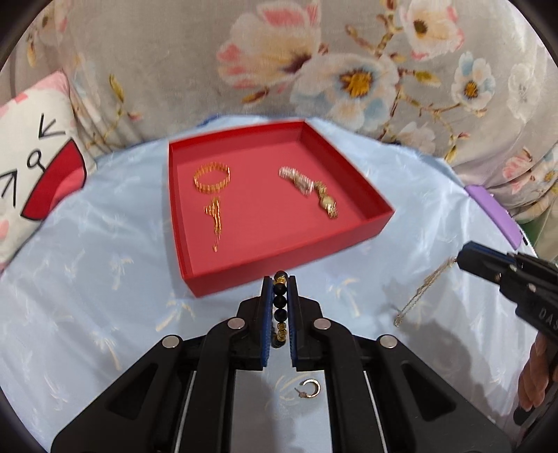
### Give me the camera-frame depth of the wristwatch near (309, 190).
0.305m or so.

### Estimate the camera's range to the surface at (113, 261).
It's about 0.209m away.

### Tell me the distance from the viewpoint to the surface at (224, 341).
Depth: 0.067m.

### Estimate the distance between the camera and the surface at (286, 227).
0.268m from the camera.

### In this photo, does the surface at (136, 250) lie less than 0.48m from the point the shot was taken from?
yes

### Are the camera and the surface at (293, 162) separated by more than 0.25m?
yes

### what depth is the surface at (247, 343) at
0.072m.

